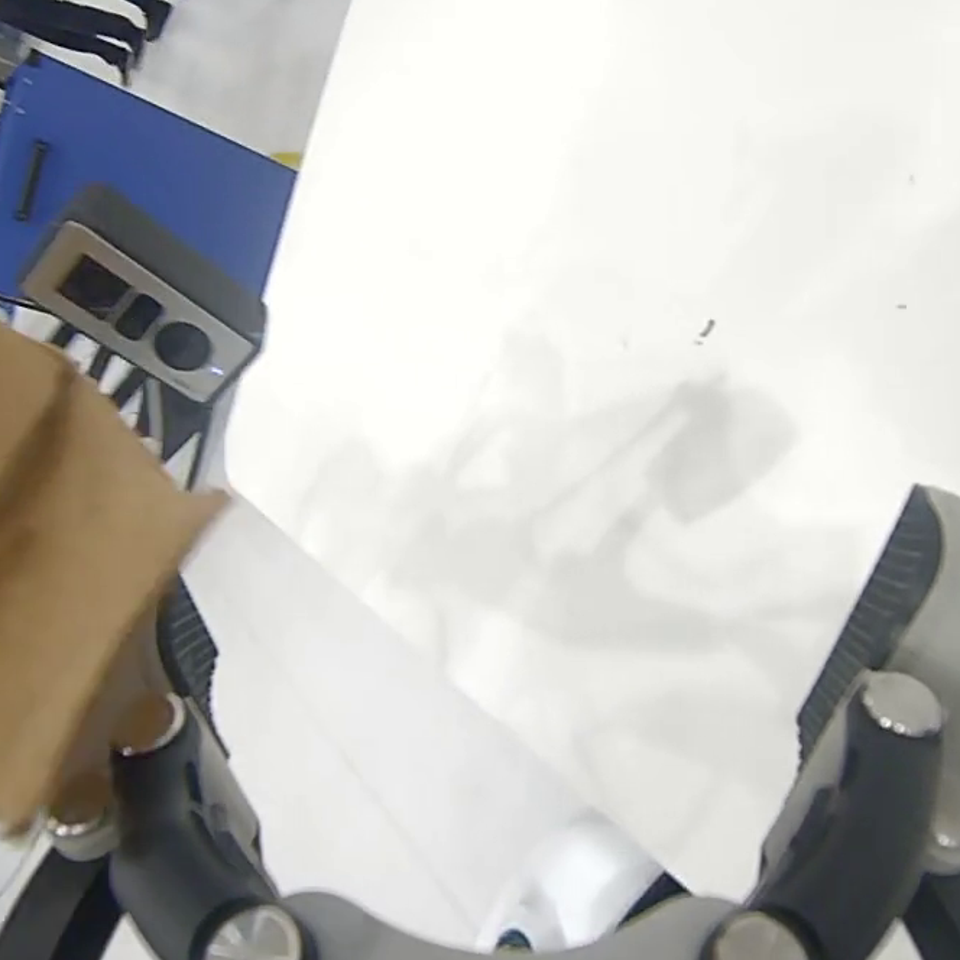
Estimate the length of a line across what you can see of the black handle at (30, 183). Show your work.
True size ≈ 14.4 cm
Endpoints: (19, 222), (43, 140)
Size in the image = √((43 − 19)² + (222 − 140)²) = 85 px
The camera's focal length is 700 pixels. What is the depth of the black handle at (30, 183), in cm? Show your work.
Distance = focal length × true size / size in the image = 700 × 14.4 / 85 = 118.6 cm
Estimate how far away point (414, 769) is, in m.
1.468
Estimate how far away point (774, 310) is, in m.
0.274
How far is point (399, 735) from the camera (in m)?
1.519
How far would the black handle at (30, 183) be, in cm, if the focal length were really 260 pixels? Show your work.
Distance = focal length × true size / size in the image = 260 × 14.4 / 85 = 44.0 cm
